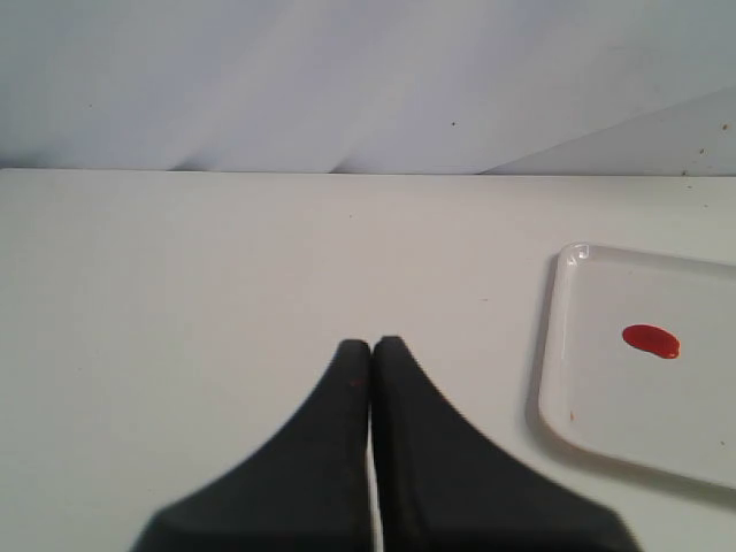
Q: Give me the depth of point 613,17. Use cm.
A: Depth: 59.3 centimeters.
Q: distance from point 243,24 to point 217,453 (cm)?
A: About 45.9 centimeters.
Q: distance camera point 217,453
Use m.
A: It's about 0.349 meters away.
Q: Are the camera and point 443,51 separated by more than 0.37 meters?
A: Yes.
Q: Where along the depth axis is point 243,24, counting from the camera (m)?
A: It's roughly 0.618 meters from the lens.
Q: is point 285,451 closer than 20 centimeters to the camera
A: Yes.
